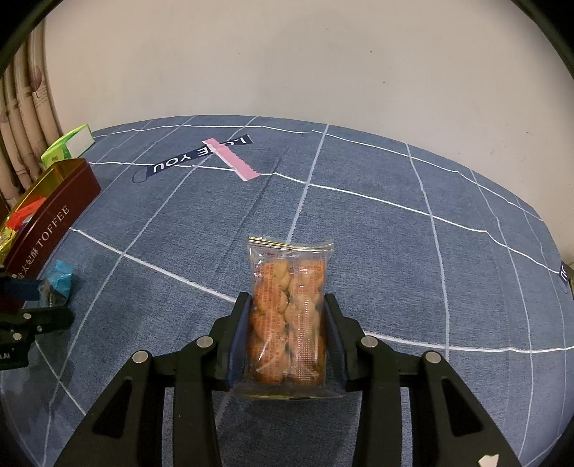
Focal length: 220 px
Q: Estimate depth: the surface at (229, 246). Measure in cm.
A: 15.3 cm
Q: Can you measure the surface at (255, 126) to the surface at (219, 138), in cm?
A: 6.0 cm
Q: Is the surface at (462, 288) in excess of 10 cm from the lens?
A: yes
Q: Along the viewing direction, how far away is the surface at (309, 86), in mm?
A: 268 mm
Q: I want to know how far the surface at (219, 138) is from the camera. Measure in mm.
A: 267 mm
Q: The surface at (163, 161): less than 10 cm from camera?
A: no
